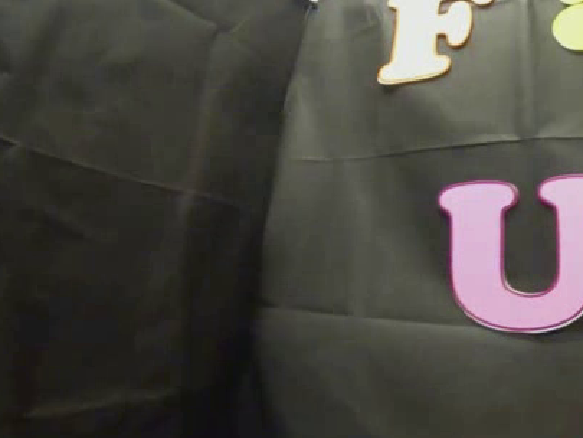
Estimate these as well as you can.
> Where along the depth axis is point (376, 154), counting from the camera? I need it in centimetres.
92.8 cm
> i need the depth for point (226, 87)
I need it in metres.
0.923 m
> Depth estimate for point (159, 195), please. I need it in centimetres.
76.6 cm
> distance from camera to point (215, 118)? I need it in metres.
0.897 m
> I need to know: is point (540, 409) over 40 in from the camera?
No
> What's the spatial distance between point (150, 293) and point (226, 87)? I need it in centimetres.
48.7 cm
